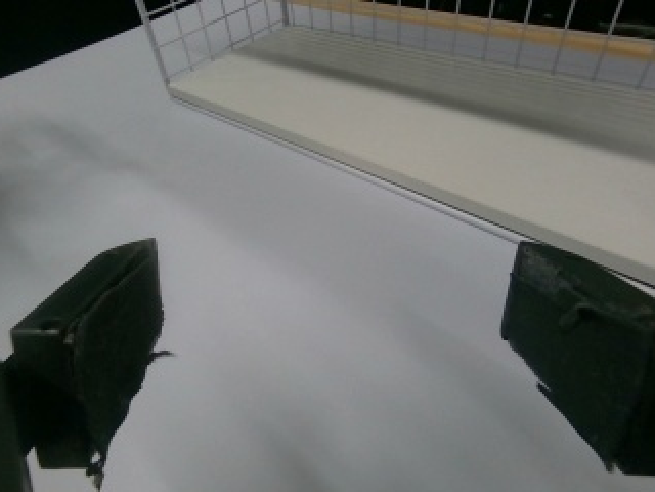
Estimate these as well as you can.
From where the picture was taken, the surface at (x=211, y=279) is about 0.23 metres away.
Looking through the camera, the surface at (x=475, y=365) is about 0.18 metres away.
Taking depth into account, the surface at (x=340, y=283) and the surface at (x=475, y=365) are 0.07 metres apart.
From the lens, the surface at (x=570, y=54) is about 0.38 metres away.
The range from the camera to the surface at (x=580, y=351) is 0.08 metres.
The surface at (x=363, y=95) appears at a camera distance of 0.33 metres.
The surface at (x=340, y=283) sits 0.22 metres from the camera.
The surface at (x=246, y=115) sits 0.33 metres from the camera.
